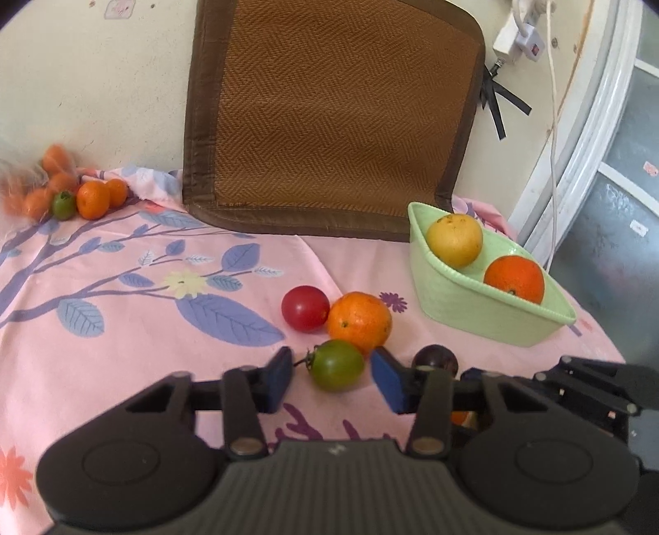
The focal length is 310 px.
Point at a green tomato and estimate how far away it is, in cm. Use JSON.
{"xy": [337, 364], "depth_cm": 15.2}
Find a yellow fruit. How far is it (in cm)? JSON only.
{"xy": [454, 240], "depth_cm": 29.9}
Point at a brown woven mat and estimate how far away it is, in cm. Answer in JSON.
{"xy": [330, 111], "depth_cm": 31.5}
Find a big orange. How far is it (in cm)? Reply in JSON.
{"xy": [514, 278], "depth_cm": 24.4}
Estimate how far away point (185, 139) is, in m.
0.283
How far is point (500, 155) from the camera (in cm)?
47.9
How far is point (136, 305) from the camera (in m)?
0.162
